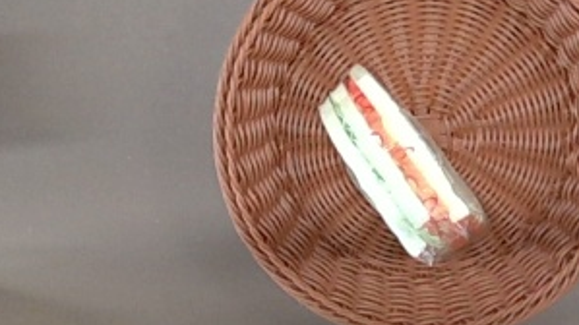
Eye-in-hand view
Query: If someone subtracted the length of the reddish-brown wicker basket at [279, 78] from the length of the sandwich and got a negative number, did they make an error?
Result: no
Query: The sandwich would linger in the frame longest under a pan in which direction, right or left?
Result: right
Query: Suppose the sandwich gets nudged to the right in the picture; would it end up more centred?
Result: no
Query: If I'm setting the reddish-brown wicker basket at [279, 78] down, will it need more room than the sandwich?
Result: yes
